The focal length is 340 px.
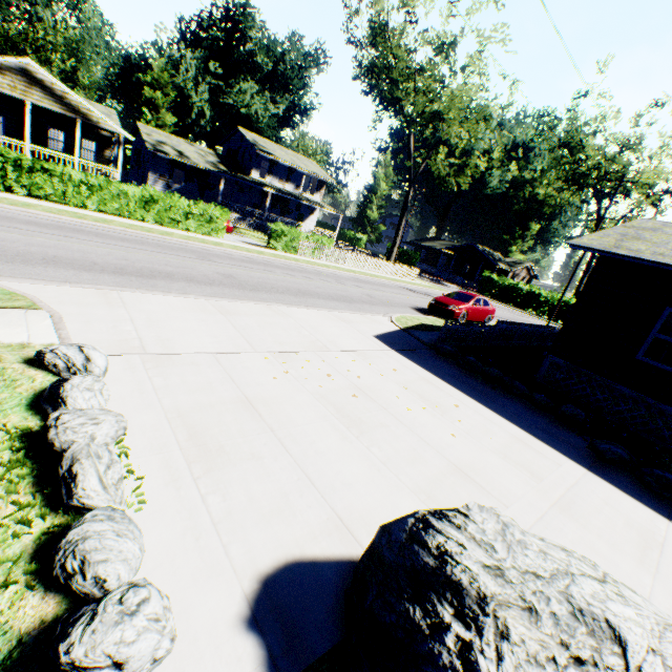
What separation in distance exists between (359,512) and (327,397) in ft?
8.44

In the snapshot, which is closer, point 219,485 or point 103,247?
point 219,485

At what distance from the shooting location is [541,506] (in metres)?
5.07

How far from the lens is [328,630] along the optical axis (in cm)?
270

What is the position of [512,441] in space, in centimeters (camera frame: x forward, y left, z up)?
(685, -361, -215)

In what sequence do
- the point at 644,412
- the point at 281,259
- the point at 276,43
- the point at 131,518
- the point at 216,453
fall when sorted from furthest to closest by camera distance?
the point at 276,43
the point at 281,259
the point at 644,412
the point at 216,453
the point at 131,518

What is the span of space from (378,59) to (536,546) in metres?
34.2

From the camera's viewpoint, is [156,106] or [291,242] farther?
[156,106]

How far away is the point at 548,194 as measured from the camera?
6725 cm

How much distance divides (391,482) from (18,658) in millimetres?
3694

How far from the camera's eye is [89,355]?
4699 millimetres

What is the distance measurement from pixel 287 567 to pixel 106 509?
1.62m

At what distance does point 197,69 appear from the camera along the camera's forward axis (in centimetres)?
4753

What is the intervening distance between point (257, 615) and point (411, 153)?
35.0 metres

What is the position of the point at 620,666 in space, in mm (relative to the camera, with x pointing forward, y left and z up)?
(1955, -1653, -1921)

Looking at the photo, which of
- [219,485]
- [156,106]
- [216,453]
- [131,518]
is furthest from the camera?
[156,106]

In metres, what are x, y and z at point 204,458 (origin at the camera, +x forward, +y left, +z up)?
(4.00, 1.57, -1.46)

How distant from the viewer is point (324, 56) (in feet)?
165

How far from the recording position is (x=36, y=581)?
2.45 meters

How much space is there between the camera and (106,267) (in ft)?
31.4

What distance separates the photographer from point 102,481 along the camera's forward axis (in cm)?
300

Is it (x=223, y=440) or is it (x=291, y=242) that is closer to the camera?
(x=223, y=440)

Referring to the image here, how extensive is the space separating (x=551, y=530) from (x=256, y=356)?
569cm
